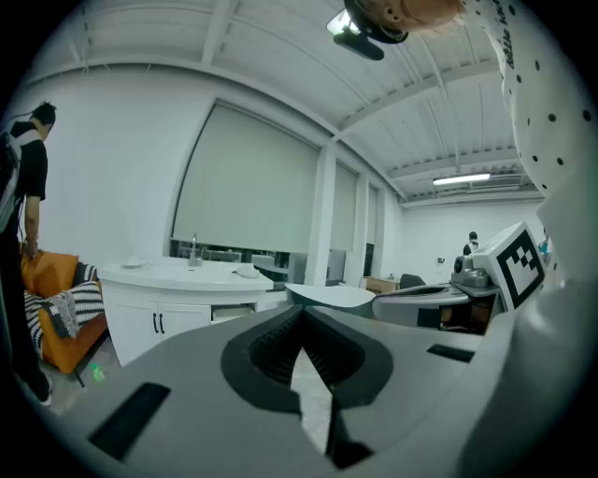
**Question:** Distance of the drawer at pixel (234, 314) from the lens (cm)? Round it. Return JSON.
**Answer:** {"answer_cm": 79}

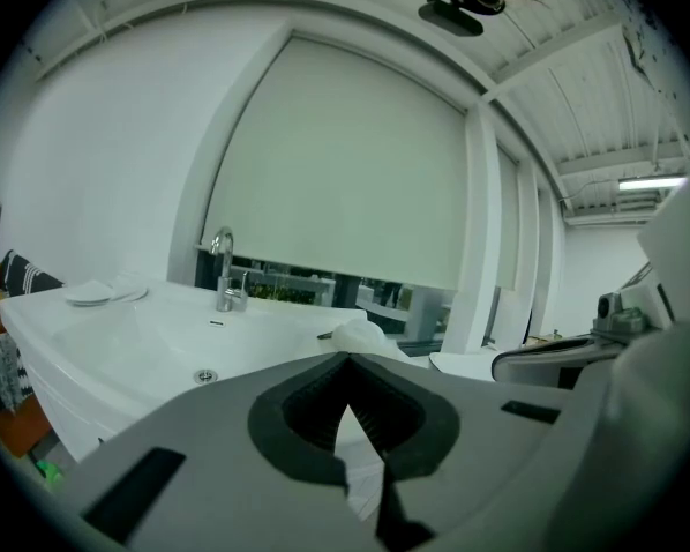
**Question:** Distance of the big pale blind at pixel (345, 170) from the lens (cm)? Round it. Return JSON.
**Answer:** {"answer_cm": 78}

